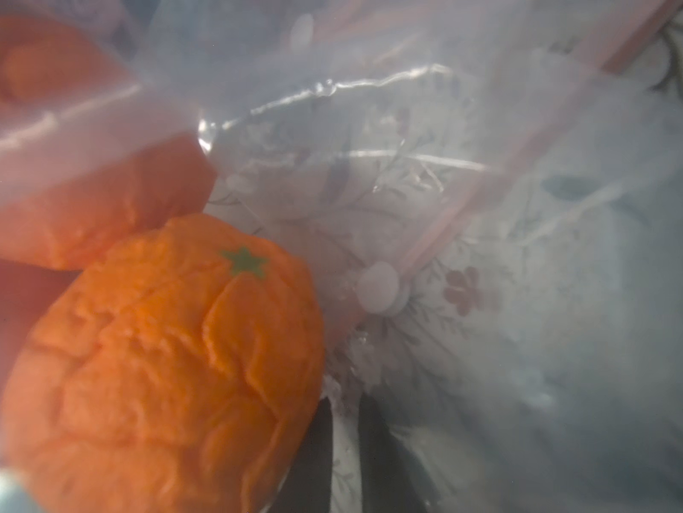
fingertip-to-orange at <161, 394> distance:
0.058 metres.
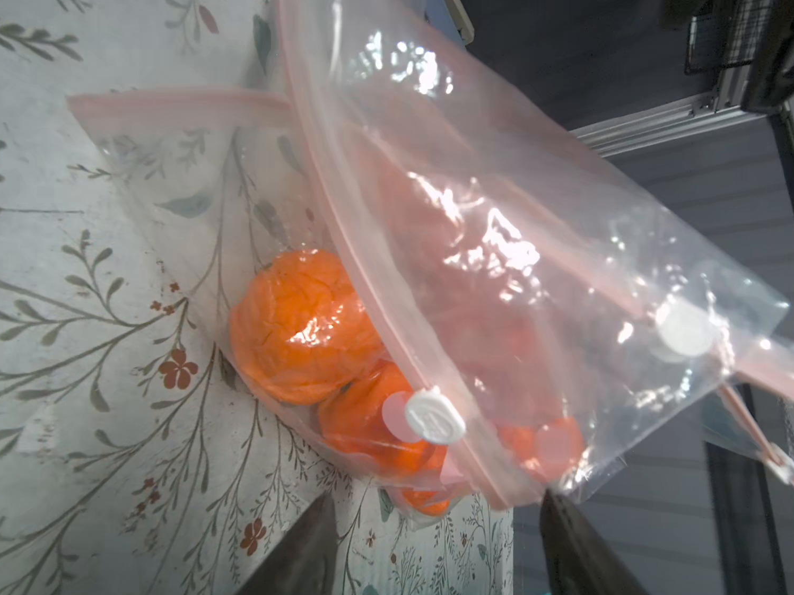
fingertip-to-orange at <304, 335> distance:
0.088 metres.
